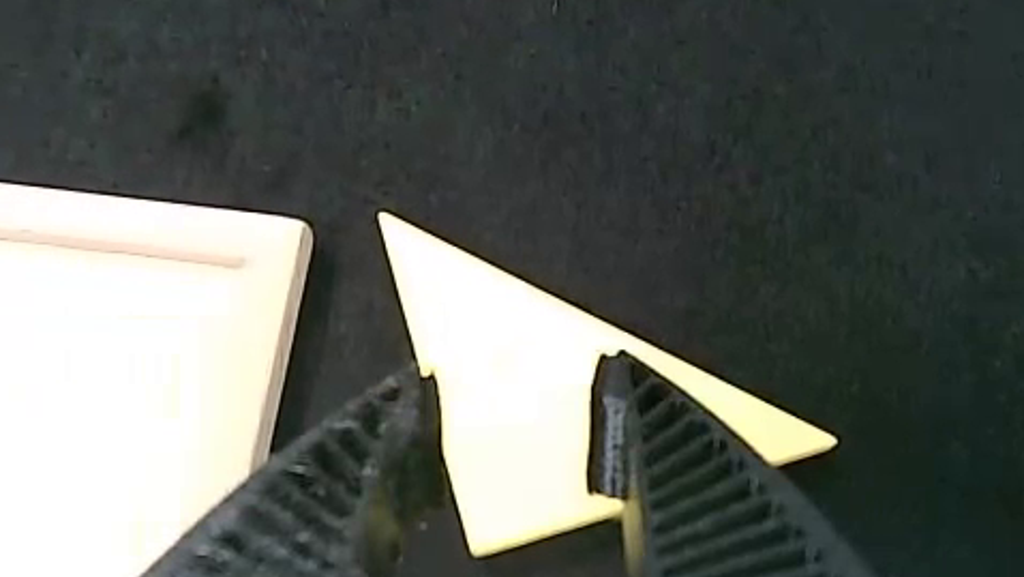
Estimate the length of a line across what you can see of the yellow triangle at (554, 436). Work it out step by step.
Physical size: about 4.8 cm
Opposite edges: (496, 553), (610, 324)
Size in the image = sqrt((610 - 496)^2 + (553 - 324)^2) = 256 px
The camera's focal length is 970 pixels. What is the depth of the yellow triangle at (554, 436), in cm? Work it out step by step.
Distance = focal length * physical size / size in the image = 970 * 4.8 / 256 = 18.2 cm
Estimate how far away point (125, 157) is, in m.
0.207
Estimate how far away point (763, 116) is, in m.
0.210
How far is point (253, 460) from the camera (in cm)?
18.0
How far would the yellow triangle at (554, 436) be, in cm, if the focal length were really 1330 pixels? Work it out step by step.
Distance = focal length * physical size / size in the image = 1330 * 4.8 / 256 = 24.9 cm
